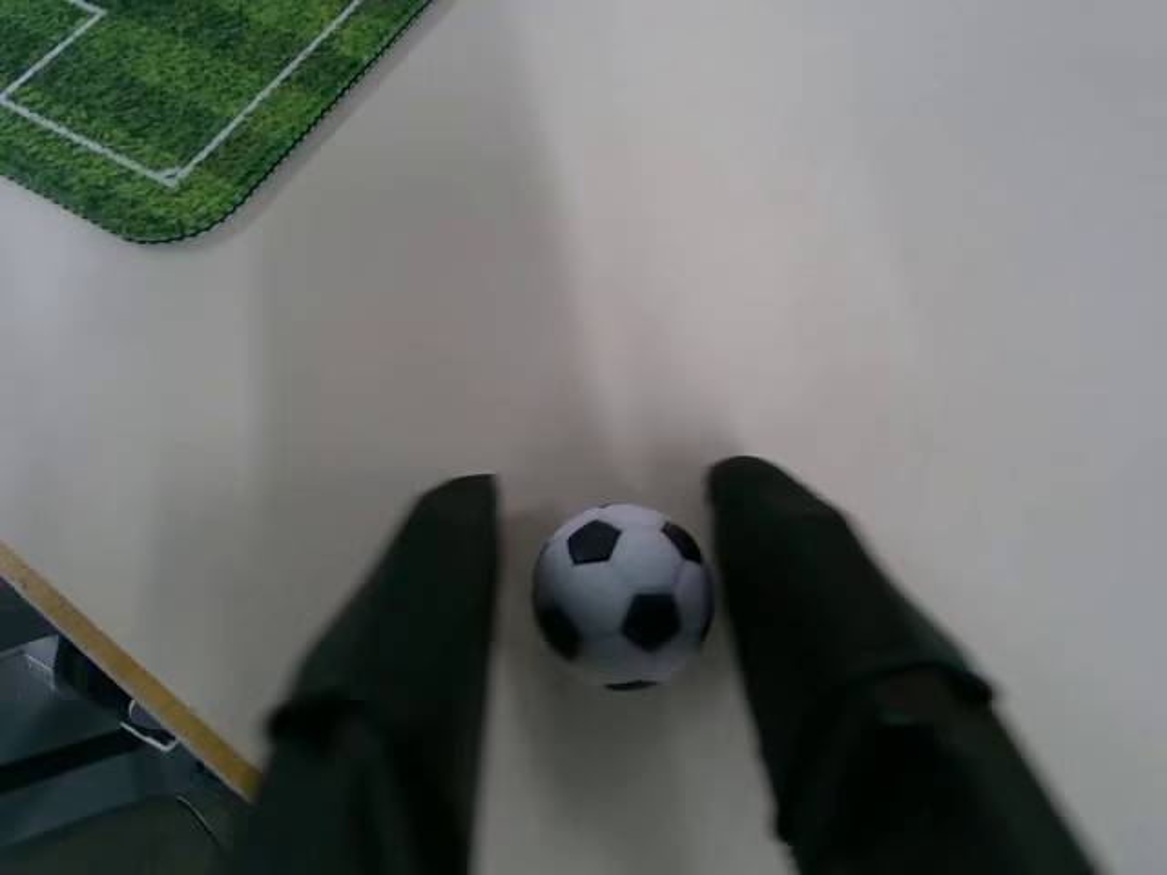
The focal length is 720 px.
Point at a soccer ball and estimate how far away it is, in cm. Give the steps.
Location: (620, 591)
Edge pixels: (558, 530), (689, 661)
Apparent size = sqrt((689 - 558)**2 + (661 - 530)**2) = 185 px
Real size ~ 2.2 cm
Distance from the camera = focal length * real size / apparent size = 720 * 2.2 / 185 = 8.6 cm
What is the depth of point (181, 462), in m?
0.112
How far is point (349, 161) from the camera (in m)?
0.136
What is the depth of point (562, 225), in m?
0.127
